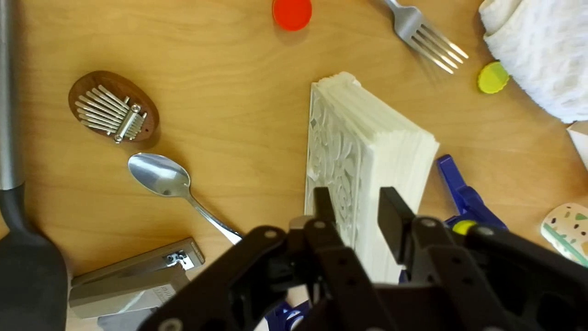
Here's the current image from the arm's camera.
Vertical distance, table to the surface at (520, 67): 0.8 inches
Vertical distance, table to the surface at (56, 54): 0.0 inches
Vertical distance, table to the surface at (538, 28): 0.9 inches
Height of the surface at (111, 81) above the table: 0.7 inches
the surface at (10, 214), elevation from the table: 1.1 inches
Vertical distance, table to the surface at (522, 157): 0.0 inches
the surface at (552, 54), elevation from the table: 0.9 inches
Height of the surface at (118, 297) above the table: 1.8 inches
